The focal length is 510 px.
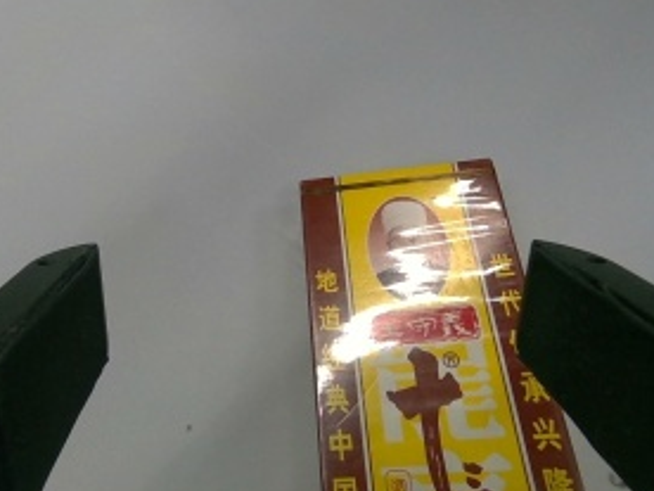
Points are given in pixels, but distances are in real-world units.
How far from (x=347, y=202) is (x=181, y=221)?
6.5 cm

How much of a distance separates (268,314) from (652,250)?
0.119 metres

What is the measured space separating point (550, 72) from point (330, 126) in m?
0.084

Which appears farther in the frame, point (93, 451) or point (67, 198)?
point (67, 198)

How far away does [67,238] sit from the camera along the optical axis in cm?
18.3

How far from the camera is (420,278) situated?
0.475 ft

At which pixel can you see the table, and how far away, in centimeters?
[53, 107], 21.3 centimeters

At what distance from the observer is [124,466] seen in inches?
5.80

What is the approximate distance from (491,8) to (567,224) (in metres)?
0.101

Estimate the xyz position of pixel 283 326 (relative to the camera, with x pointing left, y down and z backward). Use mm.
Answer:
(14, 26, -164)

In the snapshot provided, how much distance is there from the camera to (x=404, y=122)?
0.196 meters

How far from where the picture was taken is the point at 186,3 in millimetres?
236

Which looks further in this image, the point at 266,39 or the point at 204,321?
the point at 266,39

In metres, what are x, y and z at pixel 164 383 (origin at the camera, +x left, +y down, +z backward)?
(0.051, 0.044, -0.158)

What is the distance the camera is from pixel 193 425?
5.98 inches

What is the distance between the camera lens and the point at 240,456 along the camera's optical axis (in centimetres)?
14.8

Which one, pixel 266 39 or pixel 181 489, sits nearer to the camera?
pixel 181 489

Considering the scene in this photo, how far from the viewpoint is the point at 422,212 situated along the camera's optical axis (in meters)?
0.154
